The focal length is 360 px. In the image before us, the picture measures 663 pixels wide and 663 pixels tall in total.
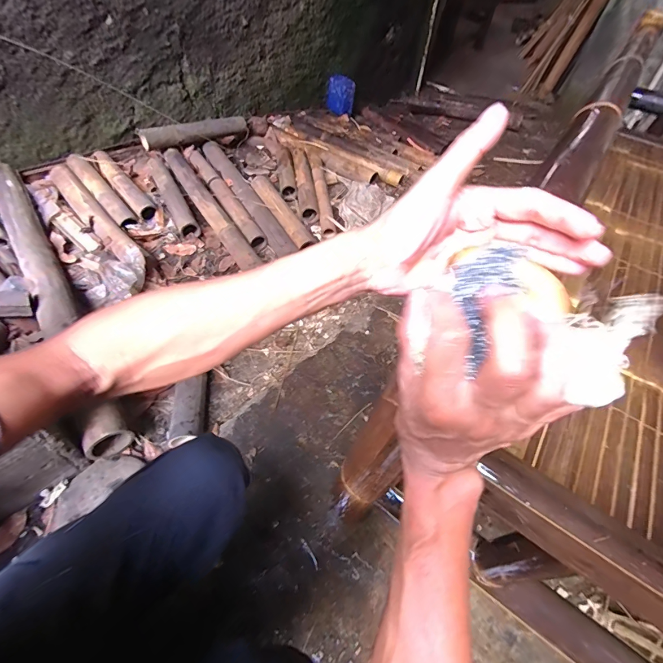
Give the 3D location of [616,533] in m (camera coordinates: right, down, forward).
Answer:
(0.263, 0.187, 0.335)

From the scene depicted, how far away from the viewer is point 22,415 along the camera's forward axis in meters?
0.217

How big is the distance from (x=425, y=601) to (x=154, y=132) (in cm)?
174.6

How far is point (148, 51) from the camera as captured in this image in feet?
4.358

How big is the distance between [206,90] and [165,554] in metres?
1.786

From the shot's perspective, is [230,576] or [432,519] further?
[230,576]

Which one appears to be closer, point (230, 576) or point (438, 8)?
point (230, 576)

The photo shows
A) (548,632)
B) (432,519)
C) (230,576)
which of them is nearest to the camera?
(432,519)

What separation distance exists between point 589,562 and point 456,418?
26.6 centimetres

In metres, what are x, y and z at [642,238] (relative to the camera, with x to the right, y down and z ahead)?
(0.781, -0.235, 0.893)

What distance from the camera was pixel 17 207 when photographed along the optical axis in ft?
3.708

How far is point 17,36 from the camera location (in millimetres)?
1116

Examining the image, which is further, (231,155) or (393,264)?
(231,155)

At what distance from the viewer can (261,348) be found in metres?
1.016

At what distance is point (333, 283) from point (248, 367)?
2.477 feet

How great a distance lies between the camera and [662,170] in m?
1.143

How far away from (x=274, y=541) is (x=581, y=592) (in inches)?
24.13

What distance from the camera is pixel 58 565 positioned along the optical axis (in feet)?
1.284

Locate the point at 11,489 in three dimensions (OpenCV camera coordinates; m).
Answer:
(-0.567, 0.279, 0.638)

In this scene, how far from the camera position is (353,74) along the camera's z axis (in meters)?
2.033

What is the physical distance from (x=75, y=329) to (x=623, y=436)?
718 mm

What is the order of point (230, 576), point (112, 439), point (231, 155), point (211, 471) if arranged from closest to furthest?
1. point (211, 471)
2. point (230, 576)
3. point (112, 439)
4. point (231, 155)

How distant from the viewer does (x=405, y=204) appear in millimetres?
238
